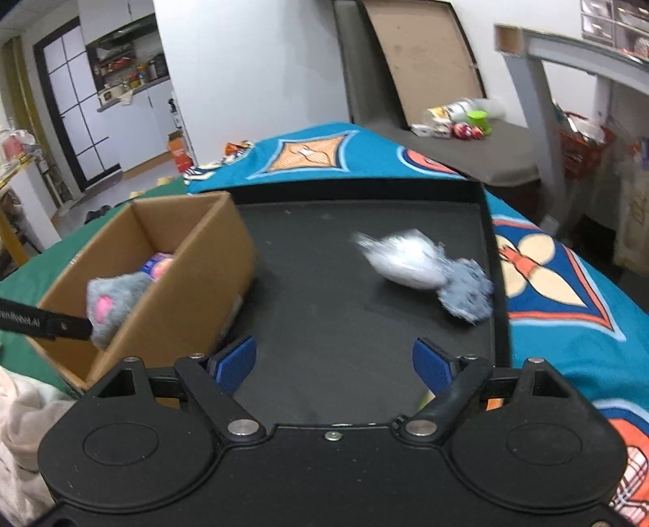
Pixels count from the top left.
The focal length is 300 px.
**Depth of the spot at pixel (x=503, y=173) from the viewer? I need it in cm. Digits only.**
45.0

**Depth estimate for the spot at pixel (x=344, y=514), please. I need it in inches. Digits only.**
1.4

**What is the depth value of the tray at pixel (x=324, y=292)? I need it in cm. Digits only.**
28.4

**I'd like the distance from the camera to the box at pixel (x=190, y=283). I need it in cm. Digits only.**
20.5

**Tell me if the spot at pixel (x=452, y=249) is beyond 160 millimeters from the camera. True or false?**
true

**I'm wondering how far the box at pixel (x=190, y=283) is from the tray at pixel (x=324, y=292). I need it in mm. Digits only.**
125

